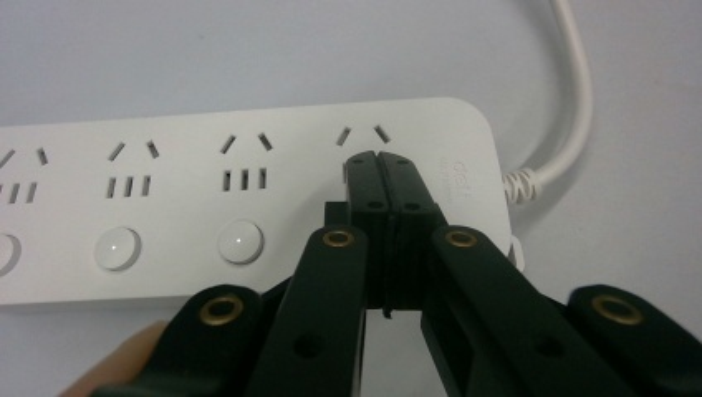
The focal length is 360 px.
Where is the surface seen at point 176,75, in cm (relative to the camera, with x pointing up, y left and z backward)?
(6.3, 9.0, -18.3)

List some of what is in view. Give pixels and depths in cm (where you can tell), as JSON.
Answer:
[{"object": "cord", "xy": [583, 100]}, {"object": "strip", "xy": [206, 156], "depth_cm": 13.3}]

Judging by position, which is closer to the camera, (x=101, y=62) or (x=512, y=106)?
(x=512, y=106)

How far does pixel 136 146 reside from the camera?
5.37 inches

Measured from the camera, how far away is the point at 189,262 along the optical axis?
0.392 feet

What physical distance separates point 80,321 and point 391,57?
0.595 feet

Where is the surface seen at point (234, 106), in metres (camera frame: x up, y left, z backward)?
(0.045, 0.057, -0.175)

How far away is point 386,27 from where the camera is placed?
18.6cm

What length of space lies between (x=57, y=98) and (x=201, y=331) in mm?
193

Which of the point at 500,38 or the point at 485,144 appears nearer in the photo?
the point at 485,144

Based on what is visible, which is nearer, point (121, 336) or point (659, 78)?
point (121, 336)

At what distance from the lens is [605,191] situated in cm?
15.2

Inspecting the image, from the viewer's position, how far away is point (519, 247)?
0.138 metres

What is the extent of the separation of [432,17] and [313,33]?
0.063 meters

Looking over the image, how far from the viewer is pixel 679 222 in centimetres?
14.6

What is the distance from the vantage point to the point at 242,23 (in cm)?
19.2

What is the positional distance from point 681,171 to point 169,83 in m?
0.240

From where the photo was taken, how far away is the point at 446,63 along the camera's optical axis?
177 millimetres
